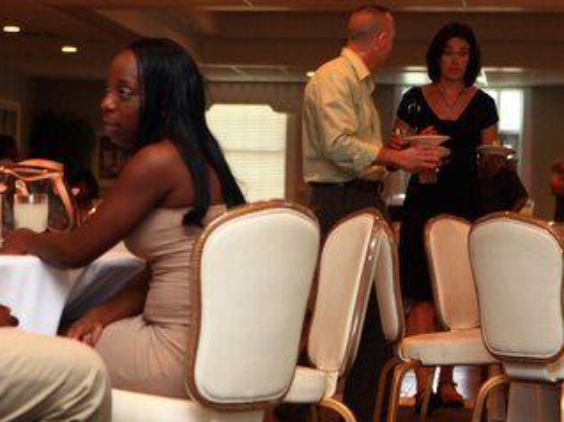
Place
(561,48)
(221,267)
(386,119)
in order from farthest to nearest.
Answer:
(386,119) > (561,48) > (221,267)

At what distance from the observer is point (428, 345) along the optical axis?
18.5 feet

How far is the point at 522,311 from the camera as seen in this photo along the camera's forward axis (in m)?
5.12

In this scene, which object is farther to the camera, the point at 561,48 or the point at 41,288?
the point at 561,48

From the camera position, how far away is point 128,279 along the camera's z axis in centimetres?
419

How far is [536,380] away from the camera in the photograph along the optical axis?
5.16 metres

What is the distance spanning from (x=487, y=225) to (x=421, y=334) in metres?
1.21

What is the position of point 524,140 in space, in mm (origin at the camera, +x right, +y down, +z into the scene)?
(3519, -1028, 23469)

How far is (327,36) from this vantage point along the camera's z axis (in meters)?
20.0

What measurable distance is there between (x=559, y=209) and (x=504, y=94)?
7.20m

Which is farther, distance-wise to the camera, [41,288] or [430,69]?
[430,69]

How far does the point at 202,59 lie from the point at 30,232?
16670mm

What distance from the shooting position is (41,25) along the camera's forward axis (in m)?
17.2

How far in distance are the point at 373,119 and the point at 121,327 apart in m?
2.90

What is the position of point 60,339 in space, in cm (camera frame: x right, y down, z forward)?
(-46, 27, 334)

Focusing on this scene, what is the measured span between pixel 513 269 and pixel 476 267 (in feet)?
0.58

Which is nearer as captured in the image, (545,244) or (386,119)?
(545,244)

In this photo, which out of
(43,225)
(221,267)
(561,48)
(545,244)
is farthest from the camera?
(561,48)

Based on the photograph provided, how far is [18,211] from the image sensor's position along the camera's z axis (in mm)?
4115

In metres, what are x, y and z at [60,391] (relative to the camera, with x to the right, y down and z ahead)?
(-0.45, 0.37, 3.25)

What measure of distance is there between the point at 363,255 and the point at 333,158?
6.27ft

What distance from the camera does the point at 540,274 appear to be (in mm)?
5103

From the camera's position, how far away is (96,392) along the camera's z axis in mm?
3309
